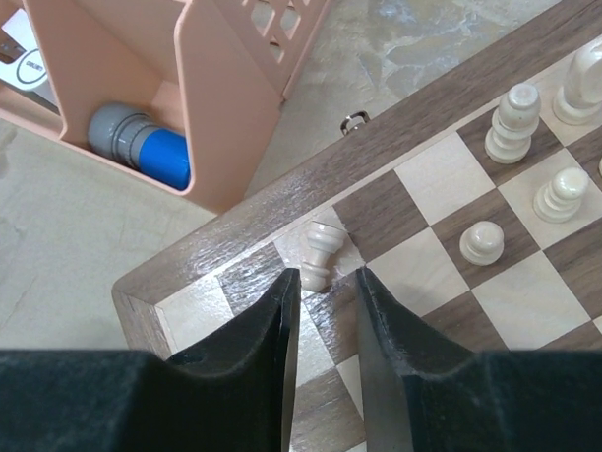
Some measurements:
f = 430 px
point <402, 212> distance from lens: 17.5 centimetres
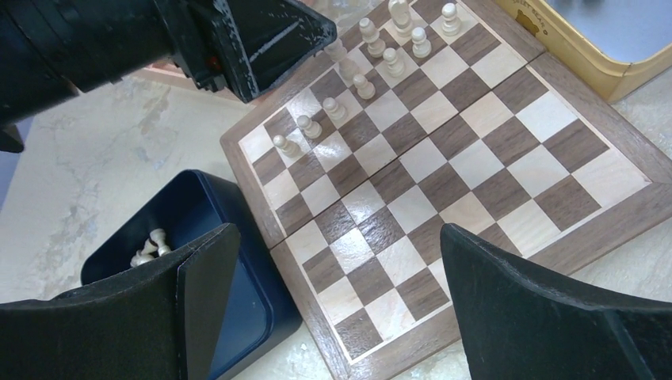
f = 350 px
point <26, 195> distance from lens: 53.1 centimetres
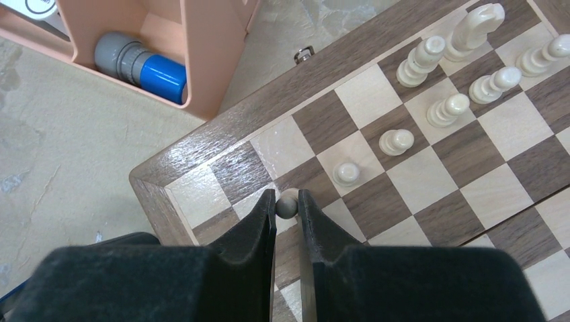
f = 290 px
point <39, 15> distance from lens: 17.1 centimetres
